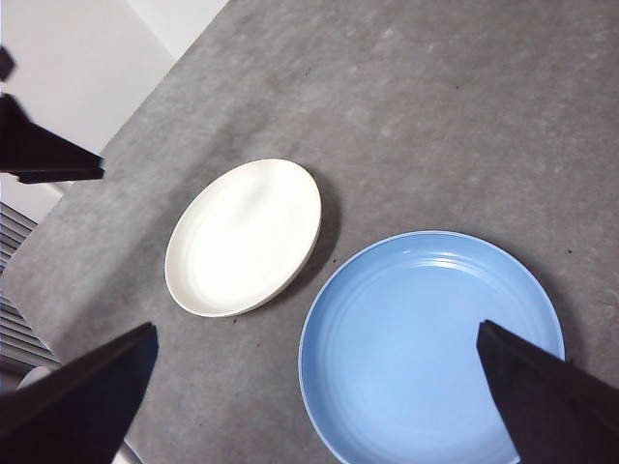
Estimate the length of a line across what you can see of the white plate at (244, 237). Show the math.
Actual size: about 19.5 cm
Edge pixels: (179, 303), (308, 174)
Apparent size = sqrt((308 - 179)^2 + (303 - 174)^2) = 182 px
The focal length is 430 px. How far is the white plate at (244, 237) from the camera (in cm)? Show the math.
Distance from the camera = focal length * actual size / apparent size = 430 * 19.5 / 182 = 46.1 cm
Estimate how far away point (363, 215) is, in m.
0.450
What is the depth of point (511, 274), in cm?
33.2
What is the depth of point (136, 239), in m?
0.597
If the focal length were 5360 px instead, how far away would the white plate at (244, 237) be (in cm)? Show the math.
Distance from the camera = focal length * actual size / apparent size = 5360 * 19.5 / 182 = 574.3 cm
